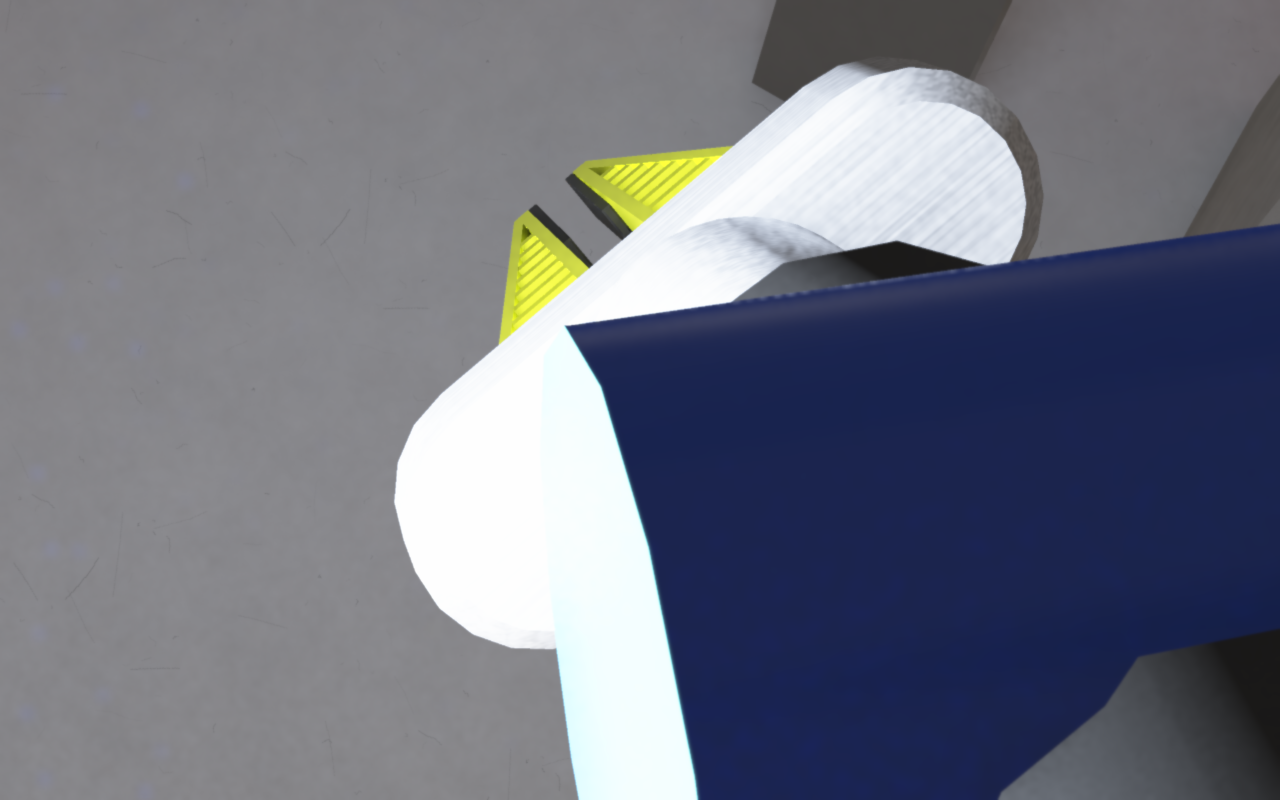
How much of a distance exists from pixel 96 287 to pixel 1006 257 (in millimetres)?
1564

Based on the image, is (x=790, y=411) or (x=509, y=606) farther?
(x=509, y=606)

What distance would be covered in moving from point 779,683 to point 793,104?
0.207 metres

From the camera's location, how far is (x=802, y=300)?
0.232 m

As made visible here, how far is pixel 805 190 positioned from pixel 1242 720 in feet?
0.631

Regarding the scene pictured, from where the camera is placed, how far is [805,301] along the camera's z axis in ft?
0.759

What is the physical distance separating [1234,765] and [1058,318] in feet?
0.157

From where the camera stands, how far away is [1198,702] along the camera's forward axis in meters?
0.196

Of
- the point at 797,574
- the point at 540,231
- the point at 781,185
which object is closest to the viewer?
the point at 797,574

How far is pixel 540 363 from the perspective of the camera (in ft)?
1.237

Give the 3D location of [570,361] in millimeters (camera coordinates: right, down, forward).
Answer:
(-7, -4, 230)

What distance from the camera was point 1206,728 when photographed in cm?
19.3

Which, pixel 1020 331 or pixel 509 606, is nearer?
pixel 1020 331

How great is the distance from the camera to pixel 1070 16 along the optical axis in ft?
6.713

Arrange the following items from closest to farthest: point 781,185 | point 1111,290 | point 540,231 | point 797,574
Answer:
point 797,574 → point 1111,290 → point 781,185 → point 540,231

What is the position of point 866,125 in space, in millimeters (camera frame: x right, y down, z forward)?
(36, -43, 375)

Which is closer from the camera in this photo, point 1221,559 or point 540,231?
point 1221,559

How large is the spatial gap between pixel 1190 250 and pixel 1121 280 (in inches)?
0.45

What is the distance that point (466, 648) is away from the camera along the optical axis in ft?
5.901

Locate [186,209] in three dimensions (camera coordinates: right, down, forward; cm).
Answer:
(-36.1, -15.1, 190.2)

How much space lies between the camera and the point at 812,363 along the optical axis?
0.215m

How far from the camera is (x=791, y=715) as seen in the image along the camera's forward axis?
0.641ft

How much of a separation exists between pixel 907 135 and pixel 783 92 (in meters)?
1.613
